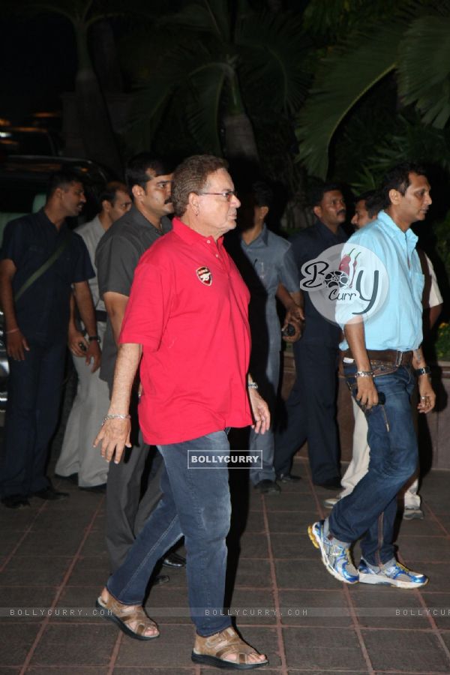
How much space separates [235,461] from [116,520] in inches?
103

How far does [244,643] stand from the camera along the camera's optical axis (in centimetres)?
383

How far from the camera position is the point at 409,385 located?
183 inches

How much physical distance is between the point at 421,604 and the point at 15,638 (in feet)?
6.31

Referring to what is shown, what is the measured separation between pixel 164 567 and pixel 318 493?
69.3 inches

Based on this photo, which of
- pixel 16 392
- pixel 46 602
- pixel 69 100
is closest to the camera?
pixel 46 602

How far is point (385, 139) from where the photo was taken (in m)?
11.9

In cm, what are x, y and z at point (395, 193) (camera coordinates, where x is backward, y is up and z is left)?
(-471, 74, -88)

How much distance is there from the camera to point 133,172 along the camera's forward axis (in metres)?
4.75

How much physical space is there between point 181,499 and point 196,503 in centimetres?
7

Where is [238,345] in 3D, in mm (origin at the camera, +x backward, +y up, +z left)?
(-3785, -32, -54)

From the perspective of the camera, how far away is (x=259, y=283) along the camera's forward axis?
641 centimetres

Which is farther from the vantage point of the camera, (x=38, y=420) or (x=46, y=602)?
(x=38, y=420)

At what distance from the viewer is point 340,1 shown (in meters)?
9.67

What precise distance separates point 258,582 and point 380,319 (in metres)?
1.50

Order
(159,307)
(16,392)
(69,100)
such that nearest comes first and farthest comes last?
(159,307) < (16,392) < (69,100)

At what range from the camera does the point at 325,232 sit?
671 cm

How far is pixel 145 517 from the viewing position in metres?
4.83

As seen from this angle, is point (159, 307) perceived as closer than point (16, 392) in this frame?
Yes

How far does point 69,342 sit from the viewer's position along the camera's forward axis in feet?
21.4

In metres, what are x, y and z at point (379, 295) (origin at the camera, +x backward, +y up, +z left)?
(-4.58, 0.21, -0.77)

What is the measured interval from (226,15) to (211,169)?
23.7 ft

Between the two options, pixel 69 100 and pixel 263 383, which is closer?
pixel 263 383
